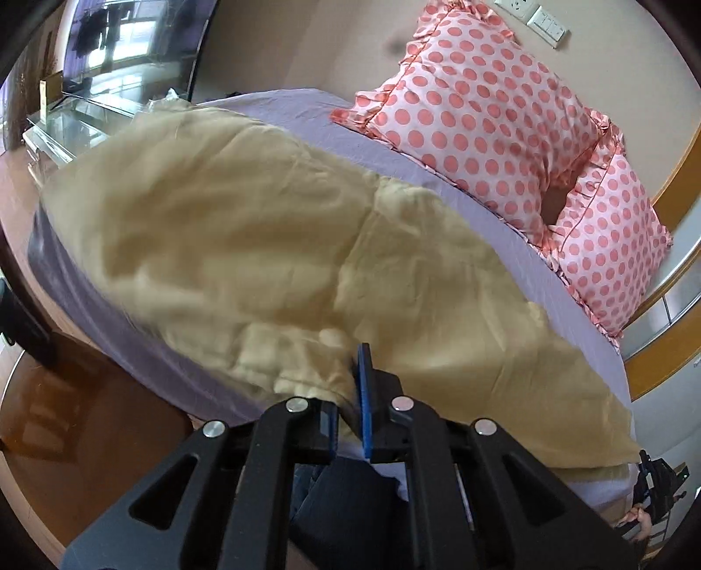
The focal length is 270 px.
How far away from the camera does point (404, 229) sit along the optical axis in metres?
0.207

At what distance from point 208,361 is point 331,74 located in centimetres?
69.1

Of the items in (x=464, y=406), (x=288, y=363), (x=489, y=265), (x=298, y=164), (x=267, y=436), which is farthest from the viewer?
(x=489, y=265)

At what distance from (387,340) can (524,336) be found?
178 millimetres

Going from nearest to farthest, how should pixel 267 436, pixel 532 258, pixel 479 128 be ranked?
1. pixel 267 436
2. pixel 479 128
3. pixel 532 258

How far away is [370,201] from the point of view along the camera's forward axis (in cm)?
21.3

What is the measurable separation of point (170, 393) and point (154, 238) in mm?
85

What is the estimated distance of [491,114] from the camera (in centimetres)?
36.2

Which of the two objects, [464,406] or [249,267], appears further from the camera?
[464,406]

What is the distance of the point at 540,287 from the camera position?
359 mm

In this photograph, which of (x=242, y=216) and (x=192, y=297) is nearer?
(x=192, y=297)

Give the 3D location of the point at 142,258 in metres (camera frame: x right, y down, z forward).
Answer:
(-0.098, -0.013, 0.099)

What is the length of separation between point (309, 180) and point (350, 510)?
15.59 inches

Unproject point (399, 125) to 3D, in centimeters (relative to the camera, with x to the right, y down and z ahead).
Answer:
(8.3, -26.5, 38.0)

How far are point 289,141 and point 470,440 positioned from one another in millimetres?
226

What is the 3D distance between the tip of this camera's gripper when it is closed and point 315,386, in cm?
3.7

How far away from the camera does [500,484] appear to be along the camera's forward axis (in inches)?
1.66

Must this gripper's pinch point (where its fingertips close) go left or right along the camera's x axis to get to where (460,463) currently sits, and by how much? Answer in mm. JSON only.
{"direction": "right", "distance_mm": 33}

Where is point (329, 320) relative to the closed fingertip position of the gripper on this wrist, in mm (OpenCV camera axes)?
(-10, -18, 1)

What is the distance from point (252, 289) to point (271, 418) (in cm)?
6.6

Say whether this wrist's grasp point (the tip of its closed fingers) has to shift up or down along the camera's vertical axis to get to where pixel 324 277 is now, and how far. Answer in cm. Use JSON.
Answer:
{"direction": "up", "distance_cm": 3.9}

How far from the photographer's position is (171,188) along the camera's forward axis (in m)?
0.123

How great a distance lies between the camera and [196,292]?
104mm

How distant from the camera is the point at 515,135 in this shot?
0.377m

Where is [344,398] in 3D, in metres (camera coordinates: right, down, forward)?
(-0.002, 0.041, 0.092)

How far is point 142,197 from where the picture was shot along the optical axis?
11.2cm

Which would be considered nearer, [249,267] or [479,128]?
[249,267]
